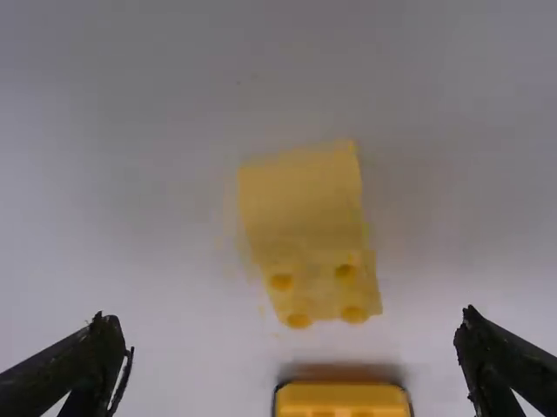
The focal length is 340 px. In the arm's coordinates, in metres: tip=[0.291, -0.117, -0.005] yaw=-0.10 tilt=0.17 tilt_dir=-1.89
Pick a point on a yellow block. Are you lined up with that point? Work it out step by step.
Yellow block: at (298, 399)
Going straight down, the gripper lands at: (290, 266)
Offset right in the image ≈ 0.004 m
Offset up in the image ≈ -0.060 m
Image right, in the arm's axes = (cos(yaw), sin(yaw)) = (cos(-0.10), sin(-0.10)) = (0.995, -0.100)
Image up, in the arm's axes = (-sin(yaw), cos(yaw)) = (0.100, 0.995)
Move = offset right × image right + offset up × image up = 0.004 × (0.995, -0.100) + (-0.060) × (0.100, 0.995) = (-0.002, -0.060) m
New position = tip + move = (0.291, -0.117) + (-0.002, -0.060) = (0.289, -0.177) m
Length of the move = √((-0.002)² + (-0.060)²) = 0.060 m
Lined up (within 0.02 m)? 0.060 ≥ 0.02, so no
